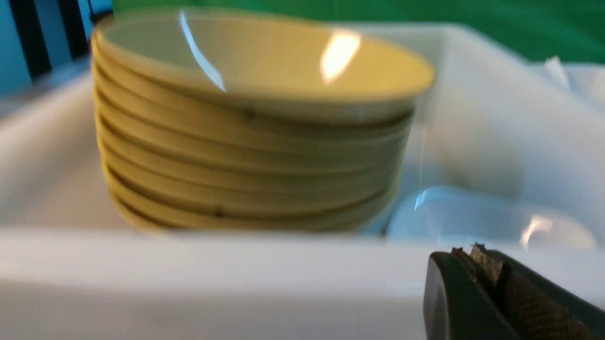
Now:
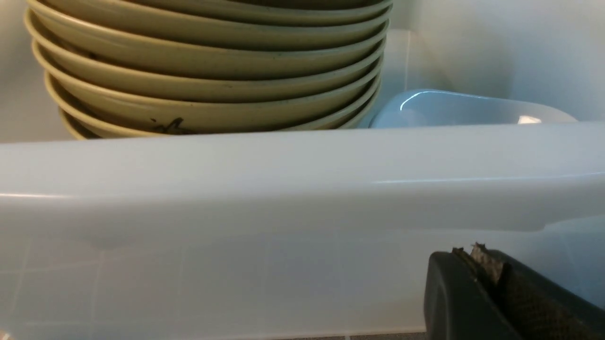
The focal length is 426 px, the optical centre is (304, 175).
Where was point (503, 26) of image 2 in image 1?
[511, 130]
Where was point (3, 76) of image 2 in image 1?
[63, 167]
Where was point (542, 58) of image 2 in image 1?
[548, 164]
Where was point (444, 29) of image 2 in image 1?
[457, 126]
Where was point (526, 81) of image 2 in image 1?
[535, 184]
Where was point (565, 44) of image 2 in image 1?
[568, 154]
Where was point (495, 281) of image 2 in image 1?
on the gripper
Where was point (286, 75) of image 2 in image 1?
[312, 183]
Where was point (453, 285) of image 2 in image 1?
on the gripper
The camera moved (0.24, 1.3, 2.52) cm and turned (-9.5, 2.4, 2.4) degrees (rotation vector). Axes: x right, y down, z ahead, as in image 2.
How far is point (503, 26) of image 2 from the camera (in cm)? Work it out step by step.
Match in image 1: (511, 130)
Lens distortion: small
Without the rotation = (511, 130) rotated by (9.5, -2.4, -2.4) degrees = (492, 50)
Shift in y = 50 - 26 = 24 px
Pixels from centre = 50 - 175 = -125 px
Depth = (focal length * move down - pixels from centre * move ahead) / shift = (426 * 1.3 - (-125) * 2.52) / 24 = (553.8 - (-315)) / 24 = 868.8 / 24 = 36.2 cm
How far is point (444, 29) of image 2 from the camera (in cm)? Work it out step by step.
Match in image 1: (457, 126)
Lens distortion: small
Without the rotation = (457, 126) rotated by (9.5, -2.4, -2.4) degrees = (438, 47)
Shift in y = 47 - 29 = 18 px
Pixels from centre = 47 - 175 = -128 px
Depth = (focal length * move down - pixels from centre * move ahead) / shift = (426 * 1.3 - (-128) * 2.52) / 18 = (553.8 - (-322.56)) / 18 = 876.36 / 18 = 48.7 cm
